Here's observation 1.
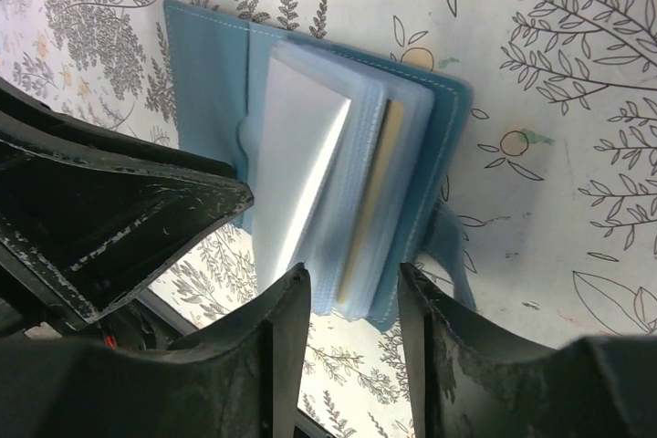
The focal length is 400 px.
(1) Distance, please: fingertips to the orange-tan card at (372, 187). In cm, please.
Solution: 3.4 centimetres.
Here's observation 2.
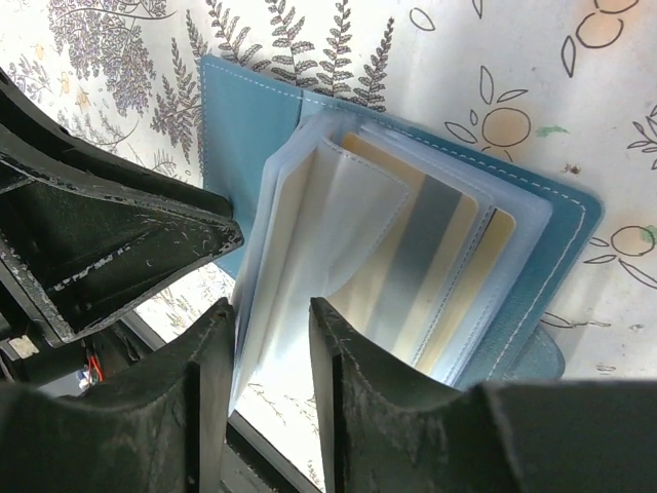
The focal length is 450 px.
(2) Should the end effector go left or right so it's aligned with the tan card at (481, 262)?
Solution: Right.
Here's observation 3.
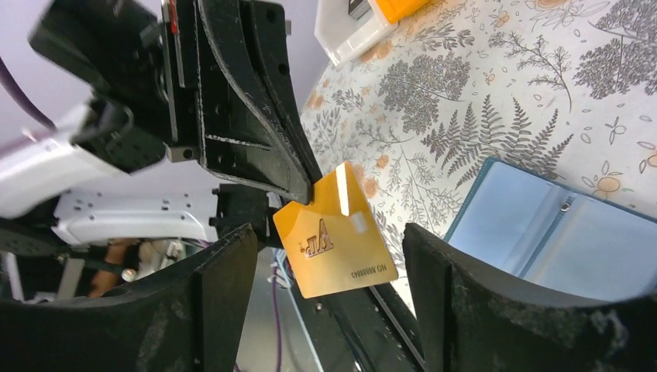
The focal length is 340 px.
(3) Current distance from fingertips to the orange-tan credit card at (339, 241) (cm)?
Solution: 1.4 centimetres.
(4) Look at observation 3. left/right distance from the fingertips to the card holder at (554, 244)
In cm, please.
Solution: 16.9 centimetres right.
